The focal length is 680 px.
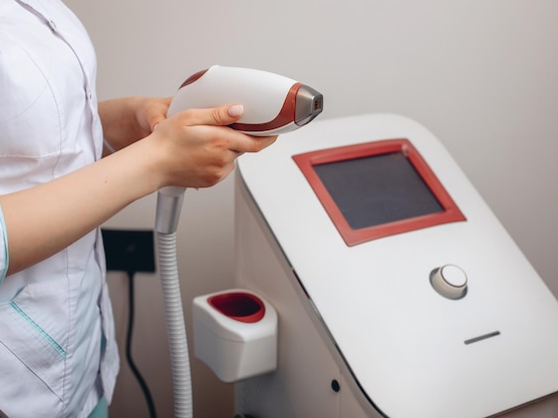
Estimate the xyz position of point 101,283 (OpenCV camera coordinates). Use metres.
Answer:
(-0.25, 0.10, 0.97)

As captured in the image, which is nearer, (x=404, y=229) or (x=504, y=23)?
(x=404, y=229)

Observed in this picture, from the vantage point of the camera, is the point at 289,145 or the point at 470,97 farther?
the point at 470,97

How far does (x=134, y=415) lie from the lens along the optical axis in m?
1.57

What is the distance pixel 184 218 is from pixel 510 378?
75 centimetres

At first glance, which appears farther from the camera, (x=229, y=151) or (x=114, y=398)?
(x=114, y=398)

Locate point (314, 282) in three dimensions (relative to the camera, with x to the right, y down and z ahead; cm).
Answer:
(5, 10, 93)

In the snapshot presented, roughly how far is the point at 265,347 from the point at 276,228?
0.18 meters

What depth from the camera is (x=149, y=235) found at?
1422 millimetres

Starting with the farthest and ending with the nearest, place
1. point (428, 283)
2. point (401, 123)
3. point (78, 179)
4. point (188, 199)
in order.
point (188, 199) → point (401, 123) → point (428, 283) → point (78, 179)

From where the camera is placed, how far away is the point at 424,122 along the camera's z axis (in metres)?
1.44

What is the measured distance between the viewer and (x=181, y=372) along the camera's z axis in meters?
1.04

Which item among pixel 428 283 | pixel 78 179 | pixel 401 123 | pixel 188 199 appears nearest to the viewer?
pixel 78 179

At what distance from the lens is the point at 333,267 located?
0.95 metres

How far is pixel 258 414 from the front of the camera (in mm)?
1148

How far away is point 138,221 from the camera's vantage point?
4.65 feet

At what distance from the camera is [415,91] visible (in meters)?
1.41

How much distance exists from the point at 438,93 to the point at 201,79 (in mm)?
730

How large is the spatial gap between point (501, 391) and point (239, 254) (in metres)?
0.46

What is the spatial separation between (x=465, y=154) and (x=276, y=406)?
0.71m

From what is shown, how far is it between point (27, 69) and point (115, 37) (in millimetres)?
591

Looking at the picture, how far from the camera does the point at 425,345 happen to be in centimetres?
89

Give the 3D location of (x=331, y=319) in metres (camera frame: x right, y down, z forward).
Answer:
(0.07, 0.15, 0.90)
